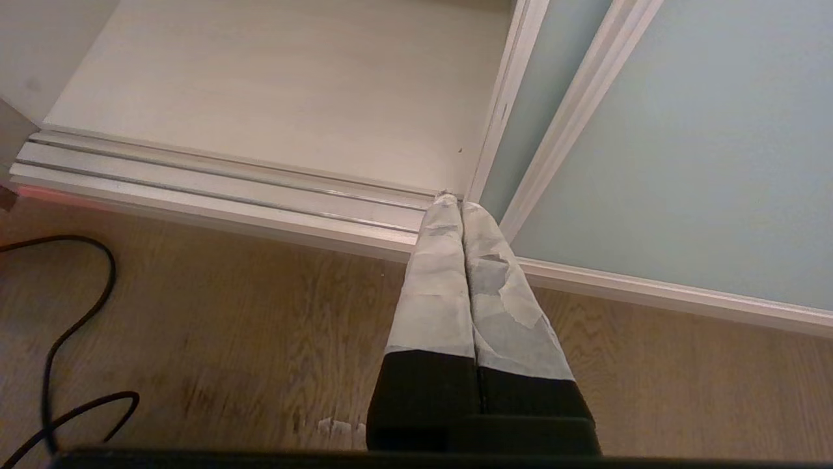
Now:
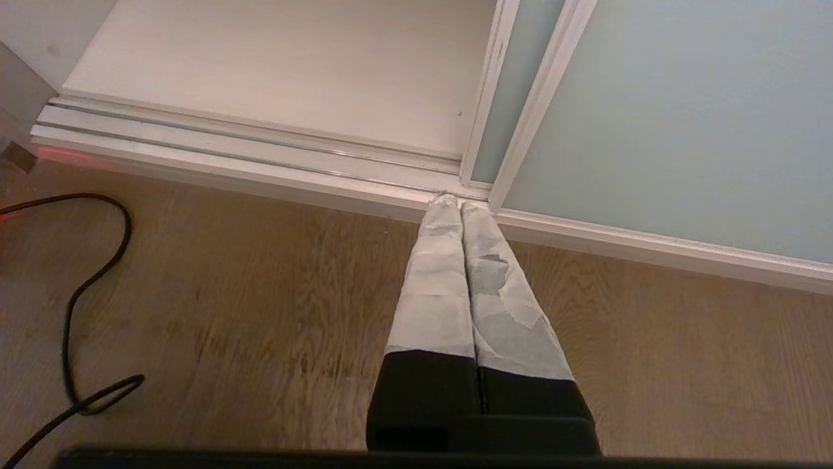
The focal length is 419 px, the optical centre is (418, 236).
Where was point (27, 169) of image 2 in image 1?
[8, 208]
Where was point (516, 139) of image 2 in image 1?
[520, 197]
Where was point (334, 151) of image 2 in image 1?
[326, 190]
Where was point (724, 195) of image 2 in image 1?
[742, 251]
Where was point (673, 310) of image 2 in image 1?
[683, 358]
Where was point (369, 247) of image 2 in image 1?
[364, 292]
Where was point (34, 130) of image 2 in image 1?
[13, 169]
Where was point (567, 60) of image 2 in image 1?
[578, 132]
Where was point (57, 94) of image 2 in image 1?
[38, 129]
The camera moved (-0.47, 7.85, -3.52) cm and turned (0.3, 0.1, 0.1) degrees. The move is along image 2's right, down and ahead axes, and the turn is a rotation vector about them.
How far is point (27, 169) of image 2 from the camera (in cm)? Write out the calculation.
In image 1: (8, 208)
Lens distortion: small
Without the rotation = (8, 208) rotated by (-0.3, -0.1, -0.1) degrees = (7, 211)
Disparity in y = 211 - 169 = 42 px
Pixels from centre = 211 - 236 = -25 px
Depth = (focal length * move down - pixels from centre * move ahead) / disparity = (419 * 7.85 - (-25) * (-3.52)) / 42 = (3289.15 - 88) / 42 = 3201.15 / 42 = 76.2 cm
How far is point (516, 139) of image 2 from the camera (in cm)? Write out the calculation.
In image 1: (520, 197)
Lens distortion: small
Without the rotation = (520, 197) rotated by (-0.3, -0.1, -0.1) degrees = (519, 199)
Disparity in y = 199 - 139 = 60 px
Pixels from centre = 199 - 236 = -37 px
Depth = (focal length * move down - pixels from centre * move ahead) / disparity = (419 * 7.85 - (-37) * (-3.52)) / 60 = (3289.15 - 130.24) / 60 = 3158.91 / 60 = 52.6 cm
